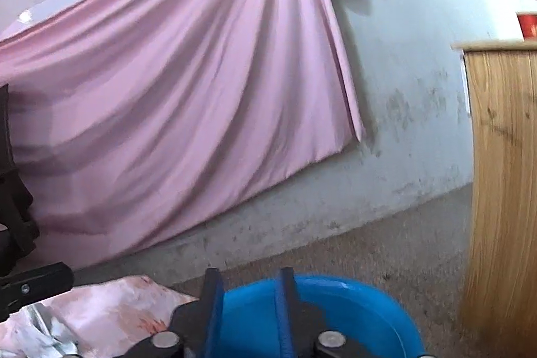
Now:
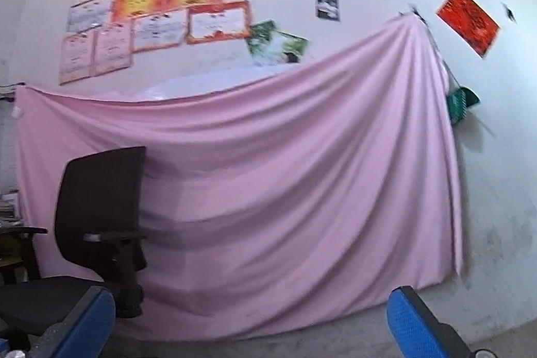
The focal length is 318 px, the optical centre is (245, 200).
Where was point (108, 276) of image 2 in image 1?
[8, 222]
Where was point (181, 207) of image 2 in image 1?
[54, 131]
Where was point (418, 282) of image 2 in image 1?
[315, 153]
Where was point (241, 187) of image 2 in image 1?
[106, 94]
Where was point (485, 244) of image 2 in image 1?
[389, 108]
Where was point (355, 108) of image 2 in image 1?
out of view
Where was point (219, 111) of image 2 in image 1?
[72, 26]
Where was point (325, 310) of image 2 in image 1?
[221, 199]
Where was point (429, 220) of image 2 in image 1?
[314, 88]
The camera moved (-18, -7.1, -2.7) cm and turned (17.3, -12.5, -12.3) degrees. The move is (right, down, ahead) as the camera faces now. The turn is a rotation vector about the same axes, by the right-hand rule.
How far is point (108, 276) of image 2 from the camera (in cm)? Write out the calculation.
Match in image 1: (8, 222)
Lens distortion: too large to triangulate
Depth by eye ≈ 112.9 cm
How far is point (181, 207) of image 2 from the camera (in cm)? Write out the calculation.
Match in image 1: (54, 131)
Lens distortion: too large to triangulate
Depth by eye ≈ 116.2 cm
